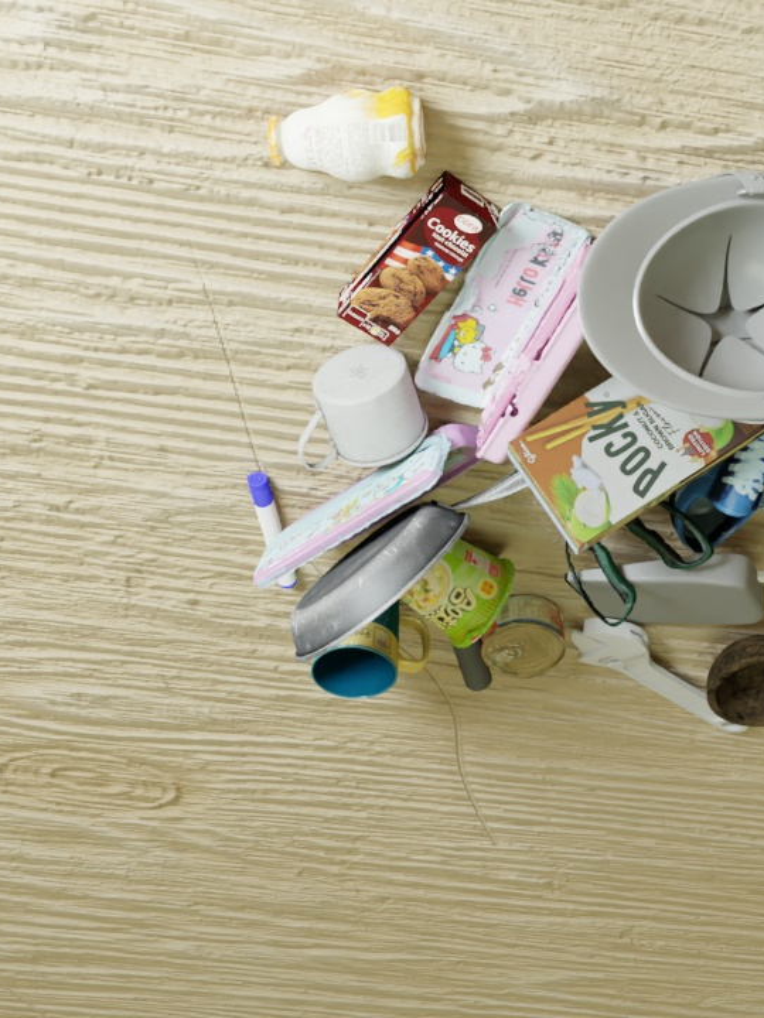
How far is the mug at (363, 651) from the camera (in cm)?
127.3
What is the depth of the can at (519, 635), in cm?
132.4
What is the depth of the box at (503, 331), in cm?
103.0
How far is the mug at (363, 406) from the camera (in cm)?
107.5
